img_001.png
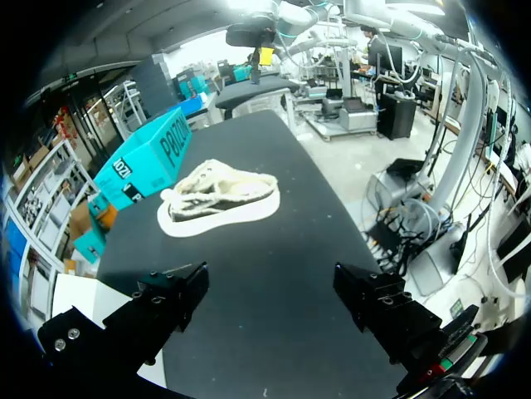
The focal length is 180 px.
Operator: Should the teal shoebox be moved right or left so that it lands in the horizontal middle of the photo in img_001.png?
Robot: right
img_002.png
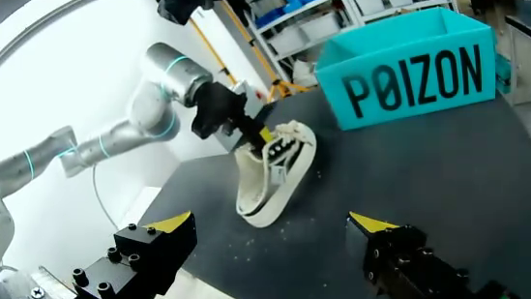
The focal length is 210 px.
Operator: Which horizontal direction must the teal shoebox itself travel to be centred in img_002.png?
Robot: left
